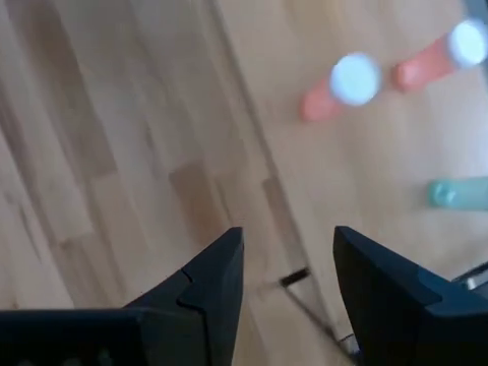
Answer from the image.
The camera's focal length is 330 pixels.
Centering the claw on the orange bottle at (458, 51) means moving it 10.2cm to the right and 6.1cm up.
